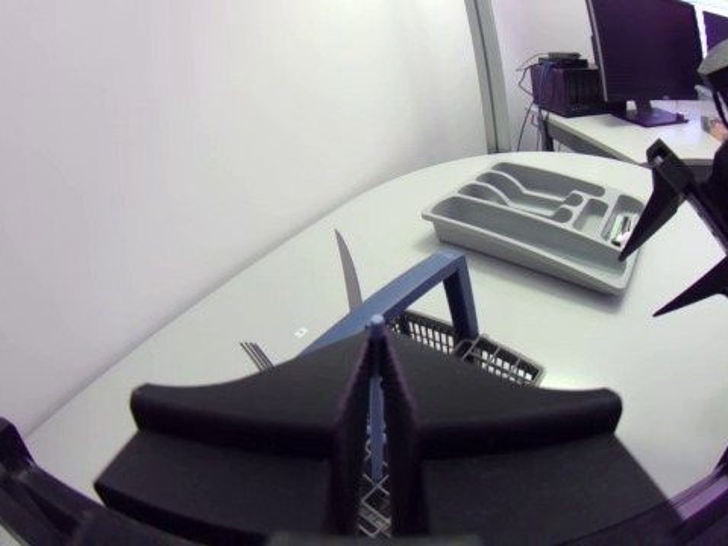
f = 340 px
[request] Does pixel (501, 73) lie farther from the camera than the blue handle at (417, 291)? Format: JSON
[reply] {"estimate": true}
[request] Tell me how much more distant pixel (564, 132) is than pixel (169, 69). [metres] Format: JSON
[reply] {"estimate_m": 0.607}
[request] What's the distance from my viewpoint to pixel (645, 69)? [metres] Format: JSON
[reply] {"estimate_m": 0.749}
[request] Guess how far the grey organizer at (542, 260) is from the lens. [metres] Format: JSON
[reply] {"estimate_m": 0.435}
